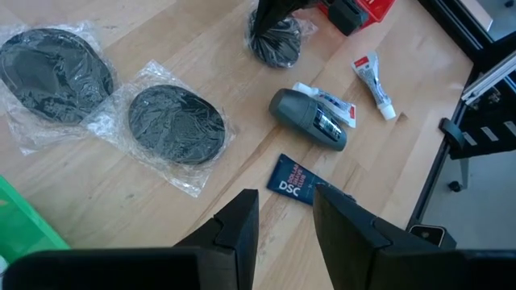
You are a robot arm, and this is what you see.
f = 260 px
Horizontal direction for moving the tube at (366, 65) to the plastic wrap at (155, 120)? (left/right) -> Left
Going by the photo, to move the plastic wrap at (155, 120) to where the cap at (388, 109) is, would you go right or left? -> Right
Toward which side of the frame must the tube be moved to get to the round dark grey disc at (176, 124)? Say left or right. -> Left
To get the tube over to the plastic wrap at (155, 120), would it have to move closer to the camera or farther from the camera? -> Closer
Is a finger opening of 220 mm too small for the plastic wrap at (155, 120)? Answer yes or no. -> No
Does the round dark grey disc measure wider than 50 mm? Answer yes or no. -> Yes
